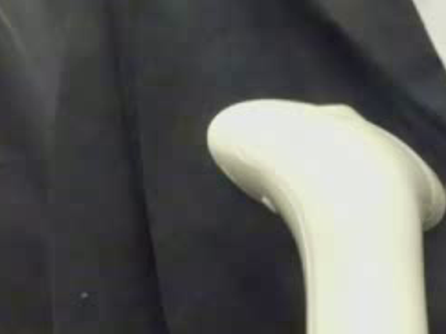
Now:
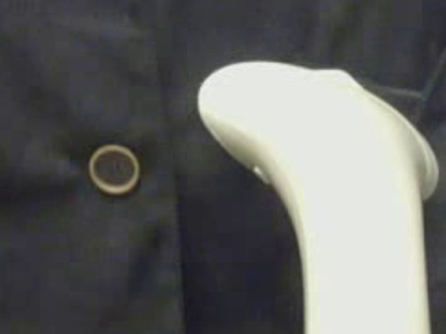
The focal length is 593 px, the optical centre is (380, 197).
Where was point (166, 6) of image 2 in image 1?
out of view
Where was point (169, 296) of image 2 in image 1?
out of view
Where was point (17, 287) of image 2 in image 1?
out of view
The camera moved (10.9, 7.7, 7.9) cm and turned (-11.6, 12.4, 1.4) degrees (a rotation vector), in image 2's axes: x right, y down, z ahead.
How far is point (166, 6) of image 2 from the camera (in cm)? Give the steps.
Match in image 1: out of view, so can't triangulate
Estimated depth ≈ 24.4 cm
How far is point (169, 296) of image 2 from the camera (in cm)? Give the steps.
Match in image 1: out of view, so can't triangulate
Estimated depth ≈ 26.4 cm
